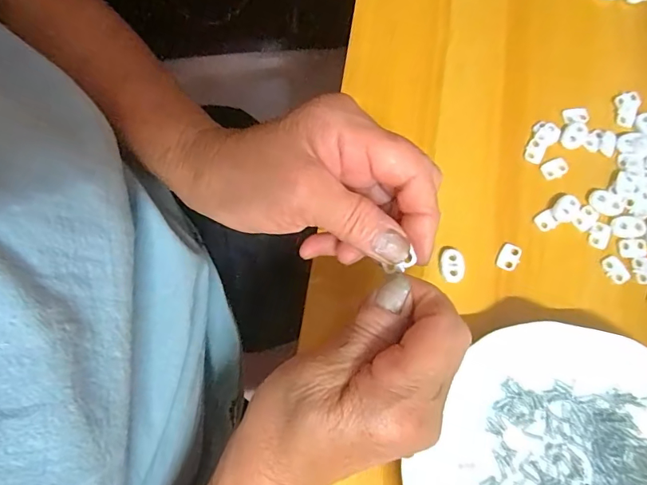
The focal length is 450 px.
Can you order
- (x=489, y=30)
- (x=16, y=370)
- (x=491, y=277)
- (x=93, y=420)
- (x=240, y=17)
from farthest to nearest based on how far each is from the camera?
1. (x=240, y=17)
2. (x=489, y=30)
3. (x=491, y=277)
4. (x=93, y=420)
5. (x=16, y=370)

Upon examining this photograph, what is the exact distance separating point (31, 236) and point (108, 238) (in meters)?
0.036

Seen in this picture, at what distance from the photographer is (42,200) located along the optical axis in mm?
179

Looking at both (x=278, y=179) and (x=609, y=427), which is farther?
(x=609, y=427)

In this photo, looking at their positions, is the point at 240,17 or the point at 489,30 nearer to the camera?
the point at 489,30

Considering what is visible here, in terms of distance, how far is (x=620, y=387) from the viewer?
28.9 centimetres

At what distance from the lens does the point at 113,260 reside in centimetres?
20.6

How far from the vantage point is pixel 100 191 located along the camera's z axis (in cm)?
20.4

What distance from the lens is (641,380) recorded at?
0.287m

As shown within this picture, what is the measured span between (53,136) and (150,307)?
10.4 cm

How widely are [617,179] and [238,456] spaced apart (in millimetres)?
315

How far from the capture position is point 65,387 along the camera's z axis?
17.0cm

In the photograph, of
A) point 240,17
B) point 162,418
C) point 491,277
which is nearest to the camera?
point 162,418

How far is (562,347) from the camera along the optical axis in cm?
29.0

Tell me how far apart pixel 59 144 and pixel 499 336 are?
262mm

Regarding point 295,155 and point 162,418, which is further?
point 162,418

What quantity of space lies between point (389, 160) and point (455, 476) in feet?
0.636

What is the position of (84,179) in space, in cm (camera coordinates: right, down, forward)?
(-11.0, -2.9, 19.6)

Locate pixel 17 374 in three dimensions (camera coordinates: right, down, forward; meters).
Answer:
(-0.115, 0.049, 0.159)

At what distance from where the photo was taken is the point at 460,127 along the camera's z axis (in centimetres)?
35.5

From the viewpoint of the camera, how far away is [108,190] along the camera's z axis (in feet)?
0.683

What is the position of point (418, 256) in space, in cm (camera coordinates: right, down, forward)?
(4.6, 0.7, 22.5)

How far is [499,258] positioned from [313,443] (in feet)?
0.636
